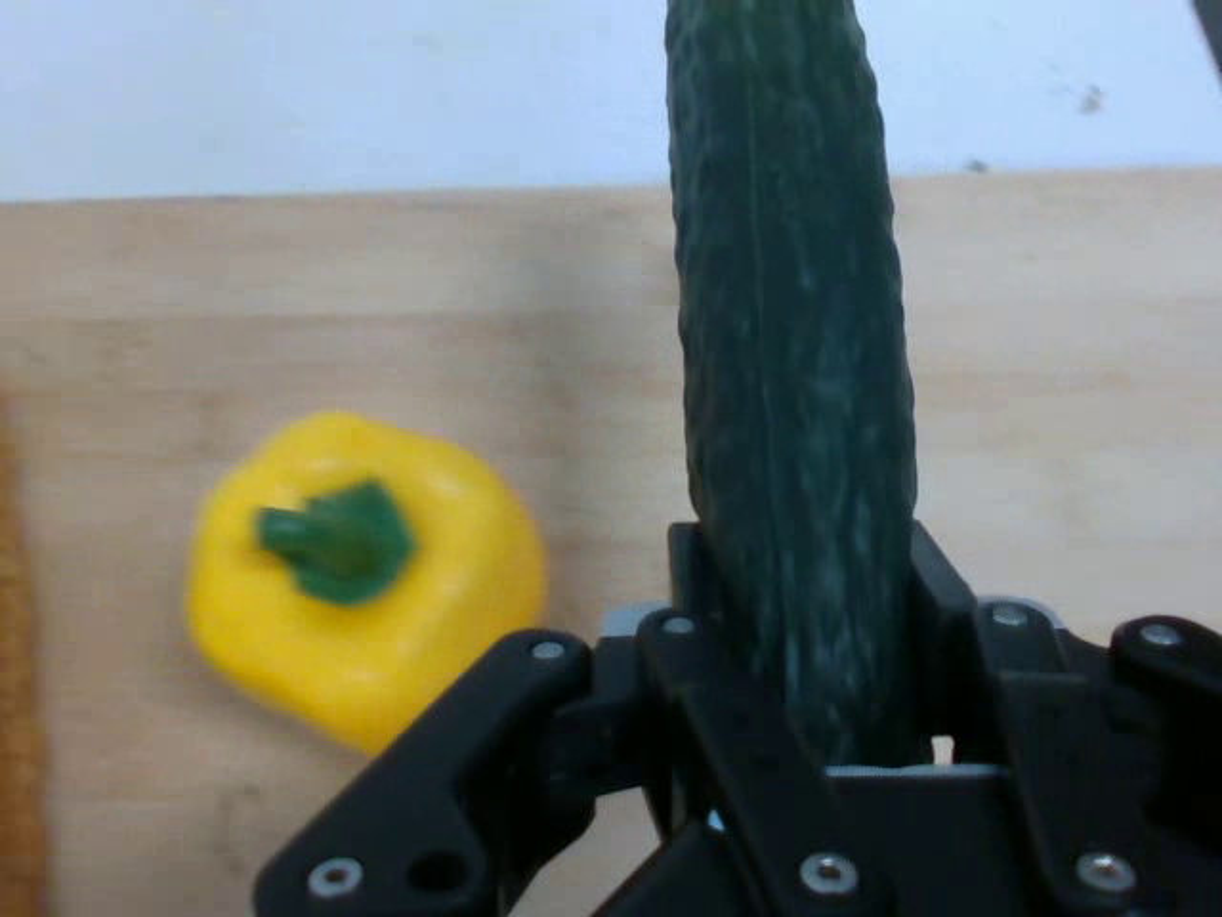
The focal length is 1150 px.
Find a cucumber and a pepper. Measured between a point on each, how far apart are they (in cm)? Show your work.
Cucumber: at (787, 365), depth ≈ 16.4 cm
Pepper: at (365, 575), depth ≈ 27.0 cm
Offset in the image plane ≈ 9.2 cm
Depth offset = 27.0 − 16.4 = 10.6 cm
Total distance = √(offset in the image plane² + depth offset²) = √(9.2² + 10.6²) = 14.0 cm
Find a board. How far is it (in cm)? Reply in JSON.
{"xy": [1070, 440], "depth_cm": 33.2}
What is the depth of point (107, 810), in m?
0.31
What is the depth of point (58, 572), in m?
0.34
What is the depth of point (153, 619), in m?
0.33
